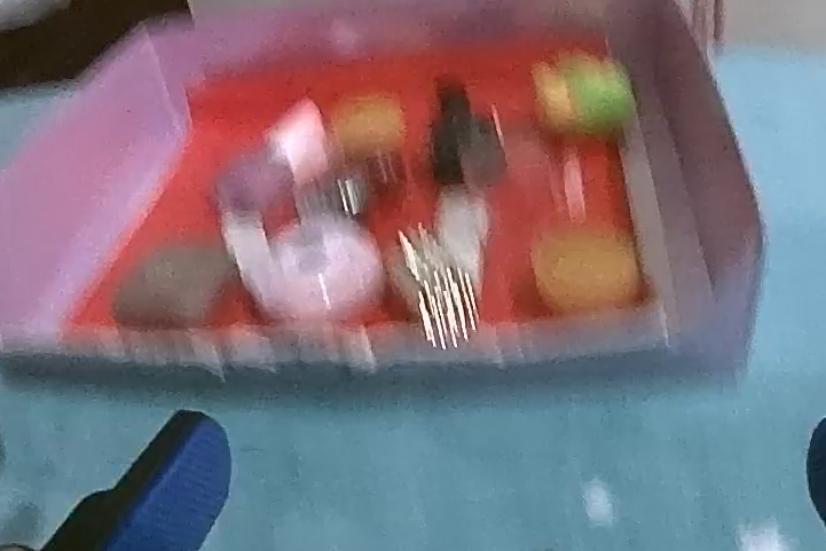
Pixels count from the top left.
What would you say the width of the green-and-yellow toy @ column 581, row 99 is? Reply in plain English. -> Somewhere near 4.6 cm.
What is the direct line distance between the white round case @ column 315, row 274 and the orange puck @ column 585, row 267? Reply in plain English. -> approx 10.1 cm
Straight-line distance, the black bottle @ column 457, row 135 to the pink-walled box @ column 56, row 211? Reply in plain English. -> About 21.1 cm apart.
Depth of the orange puck @ column 585, row 267 from the viewer? Reply in plain English. -> Depth: 25.5 cm.
What distance is there between the grey eye-shadow case @ column 168, row 282 and the green-and-yellow toy @ column 581, row 99? Reply in plain English. -> They're about 20.2 cm apart.
